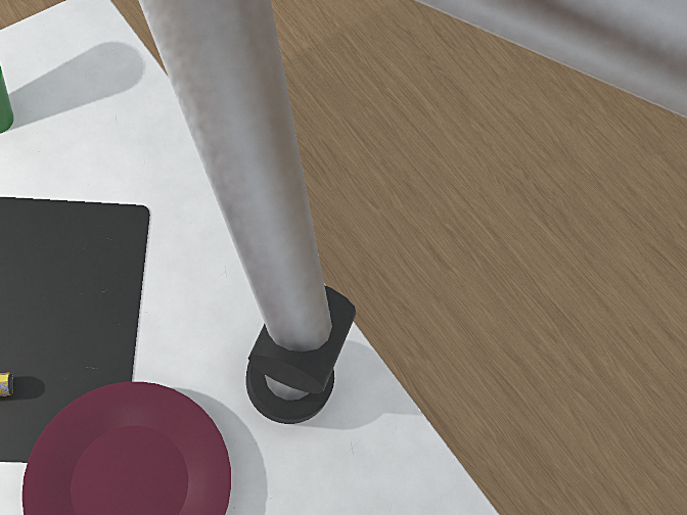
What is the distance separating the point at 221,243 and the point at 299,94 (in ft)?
3.403

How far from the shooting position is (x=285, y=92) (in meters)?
0.415

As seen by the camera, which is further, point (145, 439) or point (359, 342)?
point (359, 342)

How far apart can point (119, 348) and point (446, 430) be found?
3.060 feet

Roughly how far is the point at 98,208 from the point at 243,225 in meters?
0.536

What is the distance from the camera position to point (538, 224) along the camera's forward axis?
1882 mm

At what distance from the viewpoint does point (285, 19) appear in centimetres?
201.8

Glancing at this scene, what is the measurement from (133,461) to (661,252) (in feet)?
4.845

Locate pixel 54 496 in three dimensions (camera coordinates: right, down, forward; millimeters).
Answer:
(-315, 260, 821)

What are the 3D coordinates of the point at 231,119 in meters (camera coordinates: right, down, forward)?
(-0.058, -0.072, 0.394)

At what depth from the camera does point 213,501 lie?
83.8 centimetres

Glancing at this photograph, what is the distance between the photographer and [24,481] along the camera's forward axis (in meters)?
0.813

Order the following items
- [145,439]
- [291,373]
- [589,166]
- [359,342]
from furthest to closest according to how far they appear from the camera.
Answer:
[589,166]
[359,342]
[145,439]
[291,373]

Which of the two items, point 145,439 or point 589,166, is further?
point 589,166

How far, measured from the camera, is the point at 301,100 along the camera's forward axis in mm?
1926

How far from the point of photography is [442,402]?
1.675 m

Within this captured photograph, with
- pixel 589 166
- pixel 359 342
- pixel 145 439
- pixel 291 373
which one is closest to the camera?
pixel 291 373

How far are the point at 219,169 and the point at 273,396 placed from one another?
48.1 cm

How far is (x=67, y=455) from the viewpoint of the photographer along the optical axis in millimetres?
840

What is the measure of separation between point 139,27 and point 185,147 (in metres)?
1.073

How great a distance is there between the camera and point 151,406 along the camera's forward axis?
870 mm

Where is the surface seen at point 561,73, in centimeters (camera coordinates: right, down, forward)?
(58.4, -49.5, 207.3)
